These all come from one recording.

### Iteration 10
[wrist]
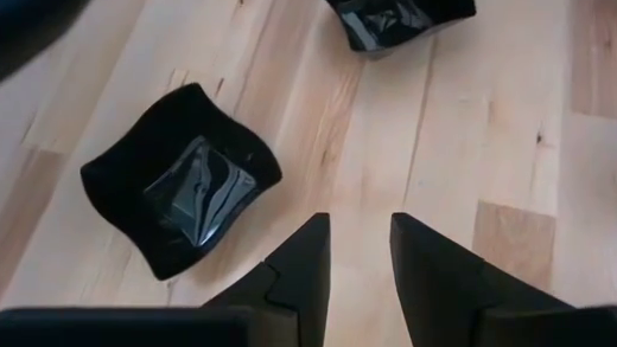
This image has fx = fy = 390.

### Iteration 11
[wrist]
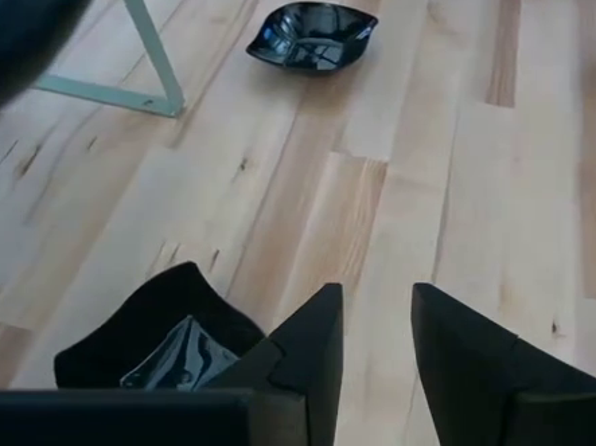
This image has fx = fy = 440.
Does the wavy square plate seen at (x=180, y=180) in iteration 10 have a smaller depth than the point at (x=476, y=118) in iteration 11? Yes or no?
Yes.
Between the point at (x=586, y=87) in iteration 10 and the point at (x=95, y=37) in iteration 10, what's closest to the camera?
The point at (x=586, y=87) in iteration 10.
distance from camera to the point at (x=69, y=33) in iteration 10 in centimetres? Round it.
About 29 cm.
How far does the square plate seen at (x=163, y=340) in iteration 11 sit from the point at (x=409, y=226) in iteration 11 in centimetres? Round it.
About 17 cm.
